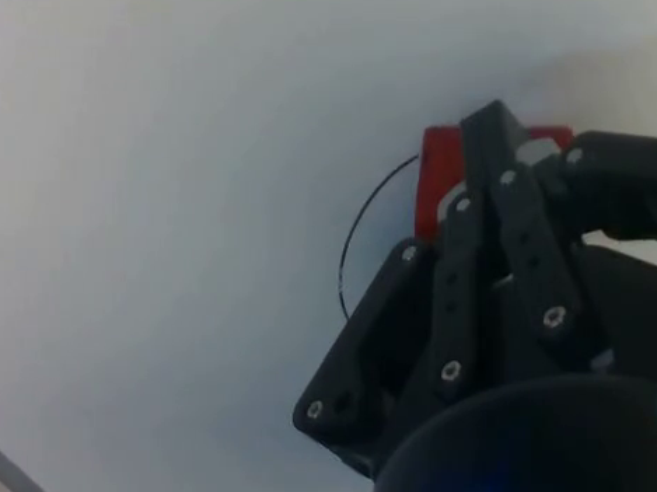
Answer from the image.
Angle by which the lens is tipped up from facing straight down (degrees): 41
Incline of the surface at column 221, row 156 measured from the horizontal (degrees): 0
